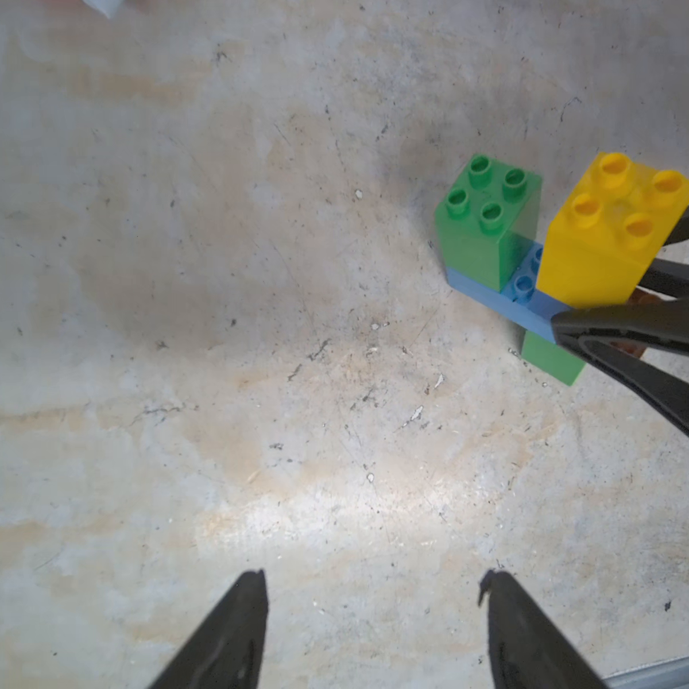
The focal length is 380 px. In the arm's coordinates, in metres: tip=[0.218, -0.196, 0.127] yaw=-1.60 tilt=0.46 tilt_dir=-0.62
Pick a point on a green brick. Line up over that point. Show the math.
Green brick: pixel (487, 213)
Spot straight below the gripper: (306, 442)
Error right in the image ~ 0.060 m
Error up in the image ~ 0.097 m
Image right, in the arm's axes = (cos(yaw), sin(yaw)) = (cos(-1.60), sin(-1.60)) = (-0.029, -1.000)
Image up, in the arm's axes = (-sin(yaw), cos(yaw)) = (1.000, -0.029)
Move = error right * image right + error up * image up = 0.060 * (-0.029, -1.000) + 0.097 * (1.000, -0.029) = (0.095, -0.063) m
Goal = tip + move = (0.218, -0.196) + (0.095, -0.063) = (0.313, -0.259) m
Distance to move = sqrt(0.095**2 + (-0.063)**2) = 0.114 m
Lined up already (within 0.02 m)? 0.114 >= 0.02, so no
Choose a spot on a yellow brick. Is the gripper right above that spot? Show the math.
Yellow brick: pixel (624, 206)
Spot straight below the gripper: (306, 442)
Error right in the image ~ 0.085 m
Error up in the image ~ 0.092 m
Image right, in the arm's axes = (cos(yaw), sin(yaw)) = (cos(-1.60), sin(-1.60)) = (-0.029, -1.000)
Image up, in the arm's axes = (-sin(yaw), cos(yaw)) = (1.000, -0.029)
Move = error right * image right + error up * image up = 0.085 * (-0.029, -1.000) + 0.092 * (1.000, -0.029) = (0.090, -0.088) m
Goal = tip + move = (0.218, -0.196) + (0.090, -0.088) = (0.308, -0.284) m
Distance to move = sqrt(0.090**2 + (-0.088)**2) = 0.126 m
Lined up (within 0.02 m)? 0.126 >= 0.02, so no
